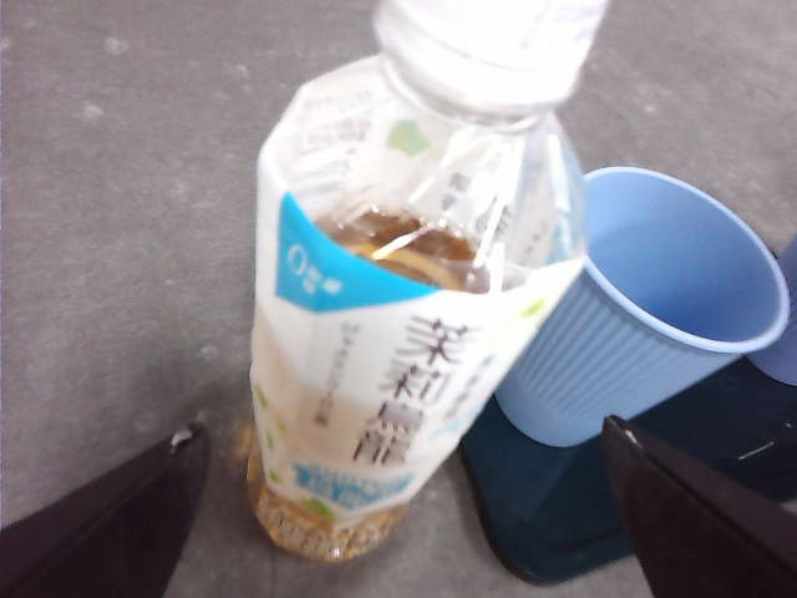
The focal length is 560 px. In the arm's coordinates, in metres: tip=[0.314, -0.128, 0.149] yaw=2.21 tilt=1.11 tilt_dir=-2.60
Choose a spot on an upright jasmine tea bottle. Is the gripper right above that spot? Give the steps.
Upright jasmine tea bottle: pixel (399, 375)
Going straight down, the gripper lands at: (412, 435)
Offset right in the picture ≈ -0.008 m
Offset up in the picture ≈ -0.002 m
Picture right, in the arm's axes = (cos(yaw), sin(yaw)) = (cos(2.21), sin(2.21)) = (-0.597, 0.803)
Picture up, in the arm's axes = (-sin(yaw), cos(yaw)) = (-0.803, -0.597)
Move = offset right × picture right + offset up × picture up = -0.008 × (-0.597, 0.803) + (-0.002) × (-0.803, -0.597) = (0.006, -0.005) m
Goal = tip + move = (0.314, -0.128) + (0.006, -0.005) = (0.320, -0.133) m
Length of the move = √(0.006² + (-0.005)²) = 0.008 m
Lined up (within 0.02 m)? 0.008 < 0.02, so yes
